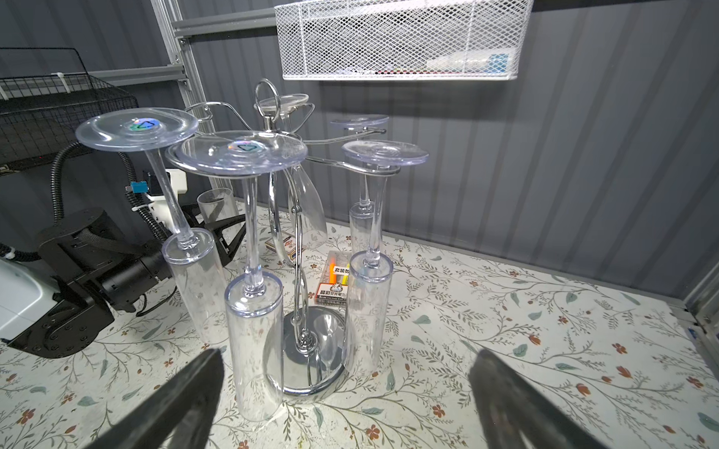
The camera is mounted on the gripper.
Q1. Which would the camera see as farther away: point column 411, row 148 or point column 620, row 235? Reply in plain English.
A1. Point column 620, row 235 is the more distant one.

Q2. Depth to point column 448, row 372, please. Reply in plain English.
A2. 38.9 centimeters from the camera.

Q3. How far off is point column 299, row 288 from whoever took this picture? Reply in plain English.
A3. Its depth is about 32.3 centimeters.

